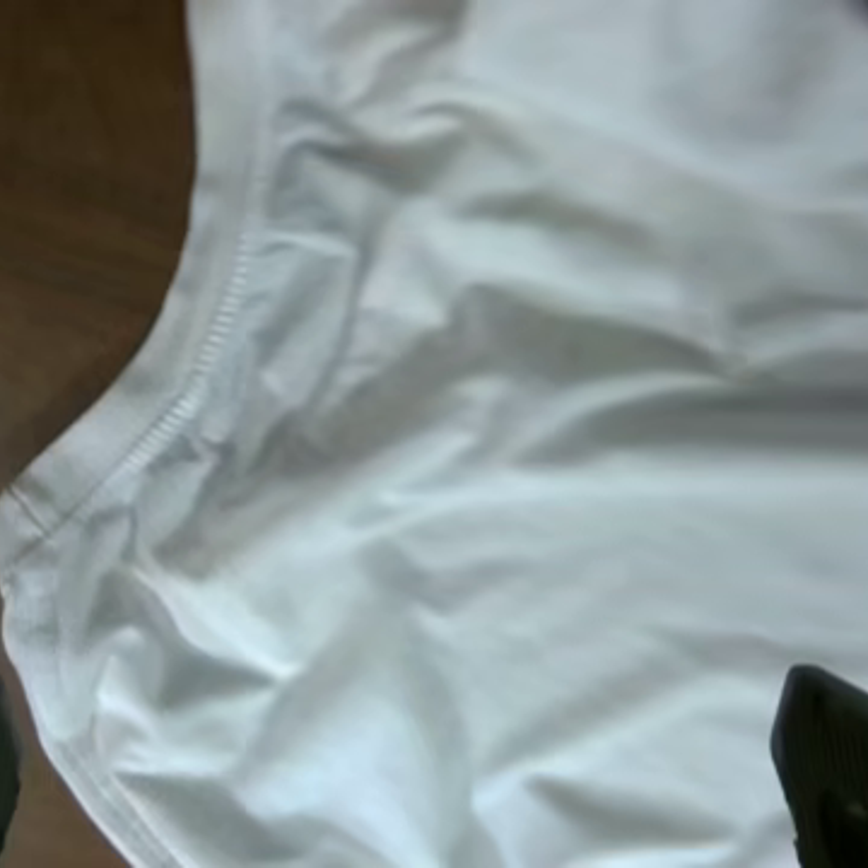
Lining my fingers up with the white cloth located at (637,399) takes a sideways move of 0.072 metres right.
The forward offset of the white cloth located at (637,399) from the gripper's fingertips along the gripper's axis is 0.148 metres.
